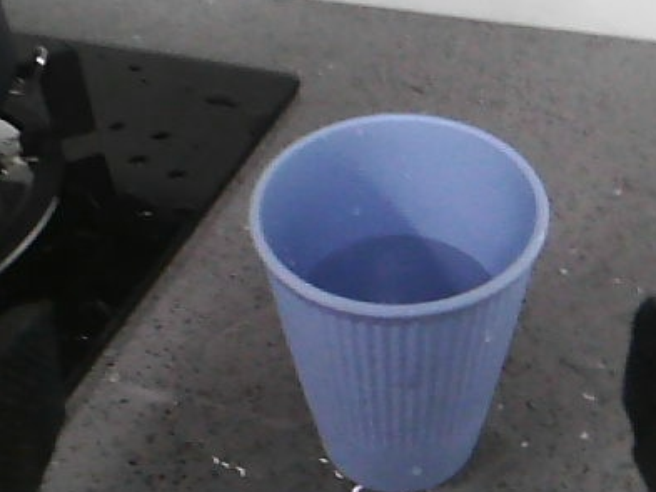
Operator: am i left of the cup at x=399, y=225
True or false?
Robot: true
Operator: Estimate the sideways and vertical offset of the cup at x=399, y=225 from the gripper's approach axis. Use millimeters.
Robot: 18mm to the right, 54mm down.
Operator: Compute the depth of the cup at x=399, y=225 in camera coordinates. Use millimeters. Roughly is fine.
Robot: About 276mm.
